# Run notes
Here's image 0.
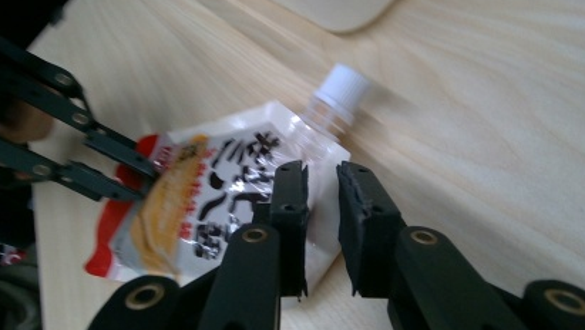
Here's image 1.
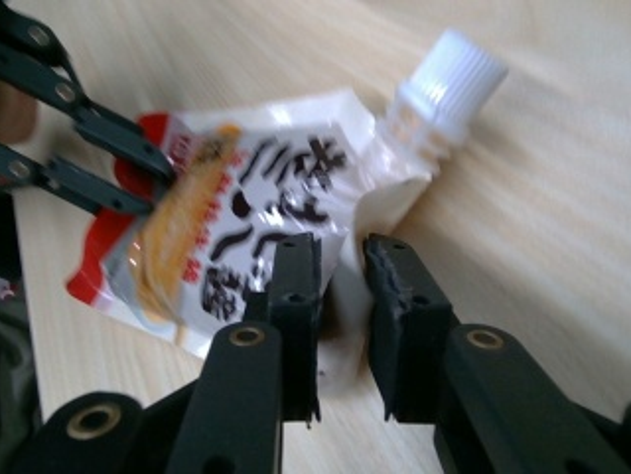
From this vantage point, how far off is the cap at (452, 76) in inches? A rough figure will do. 4 inches
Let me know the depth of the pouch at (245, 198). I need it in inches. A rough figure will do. 5 inches
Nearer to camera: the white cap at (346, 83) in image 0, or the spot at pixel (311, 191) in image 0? The spot at pixel (311, 191) in image 0
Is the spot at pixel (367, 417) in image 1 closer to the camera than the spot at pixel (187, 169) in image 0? Yes
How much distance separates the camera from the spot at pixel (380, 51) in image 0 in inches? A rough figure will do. 6 inches
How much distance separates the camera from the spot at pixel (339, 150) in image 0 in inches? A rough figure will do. 4 inches
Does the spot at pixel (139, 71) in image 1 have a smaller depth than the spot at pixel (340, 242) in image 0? No
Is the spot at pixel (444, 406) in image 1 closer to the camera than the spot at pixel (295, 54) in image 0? Yes
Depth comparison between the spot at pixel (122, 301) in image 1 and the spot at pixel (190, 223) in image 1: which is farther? The spot at pixel (122, 301) in image 1
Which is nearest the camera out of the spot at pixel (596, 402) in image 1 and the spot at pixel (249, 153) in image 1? The spot at pixel (596, 402) in image 1
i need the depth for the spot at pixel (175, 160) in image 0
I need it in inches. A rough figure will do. 7 inches
